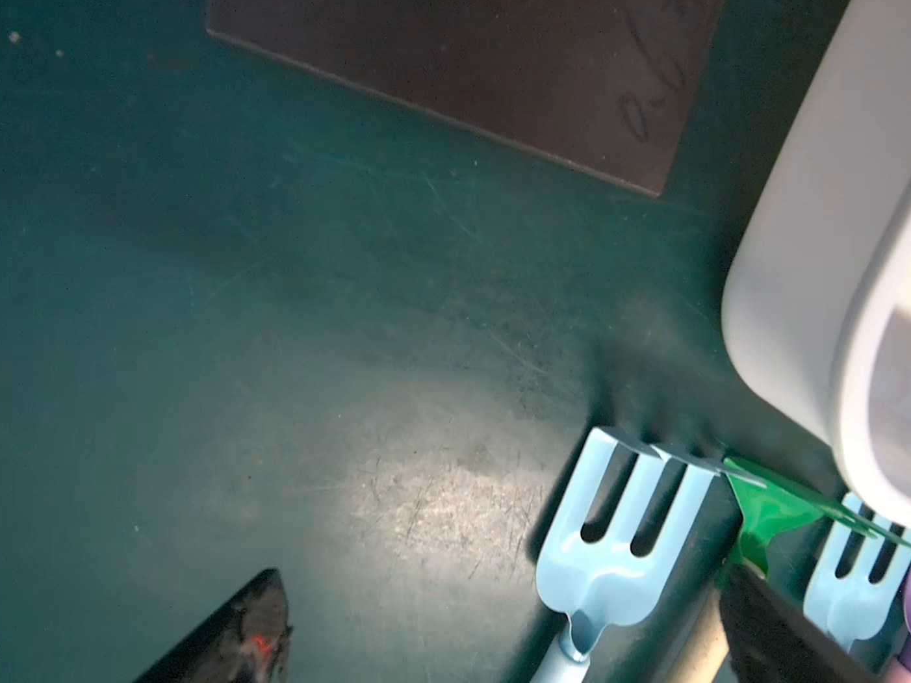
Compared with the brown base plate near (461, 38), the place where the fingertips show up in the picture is lower.
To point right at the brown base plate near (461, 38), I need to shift 1.3 centimetres left and 9.8 centimetres up.
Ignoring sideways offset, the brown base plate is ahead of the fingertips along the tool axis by 8.8 centimetres.
